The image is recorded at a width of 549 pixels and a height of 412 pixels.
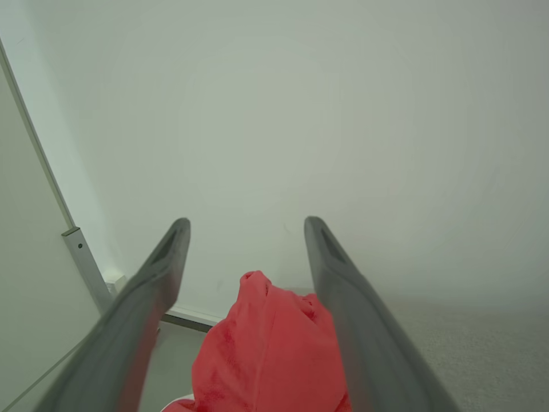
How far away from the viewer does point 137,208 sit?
26.08 inches

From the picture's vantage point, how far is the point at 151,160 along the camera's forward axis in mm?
599

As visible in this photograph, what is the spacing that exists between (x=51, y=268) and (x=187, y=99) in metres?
0.533

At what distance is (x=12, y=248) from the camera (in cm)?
54.4

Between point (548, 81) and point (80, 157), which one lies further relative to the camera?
point (80, 157)

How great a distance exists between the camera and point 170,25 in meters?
0.485

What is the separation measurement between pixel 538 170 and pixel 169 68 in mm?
601

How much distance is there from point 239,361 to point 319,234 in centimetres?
17.0

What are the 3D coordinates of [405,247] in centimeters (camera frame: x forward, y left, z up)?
(49.4, -22.0, -7.1)

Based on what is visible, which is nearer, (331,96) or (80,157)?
(331,96)

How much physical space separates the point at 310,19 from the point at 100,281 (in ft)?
2.612

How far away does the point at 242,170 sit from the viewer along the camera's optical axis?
1.765 ft

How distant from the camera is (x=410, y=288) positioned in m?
0.515

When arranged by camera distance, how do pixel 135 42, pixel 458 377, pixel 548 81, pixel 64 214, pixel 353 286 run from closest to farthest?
1. pixel 353 286
2. pixel 458 377
3. pixel 548 81
4. pixel 135 42
5. pixel 64 214

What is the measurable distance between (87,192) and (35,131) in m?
0.183

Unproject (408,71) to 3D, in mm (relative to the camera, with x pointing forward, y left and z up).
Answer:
(409, -184, 186)

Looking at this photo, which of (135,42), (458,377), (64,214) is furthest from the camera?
(64,214)

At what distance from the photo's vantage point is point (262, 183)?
535 mm

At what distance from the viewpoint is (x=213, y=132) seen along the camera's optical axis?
1.739ft

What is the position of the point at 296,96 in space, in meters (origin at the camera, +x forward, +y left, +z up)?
(0.463, -0.035, 0.176)

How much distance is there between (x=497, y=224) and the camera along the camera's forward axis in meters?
0.439

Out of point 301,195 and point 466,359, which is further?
point 301,195

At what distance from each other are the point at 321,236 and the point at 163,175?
0.571m
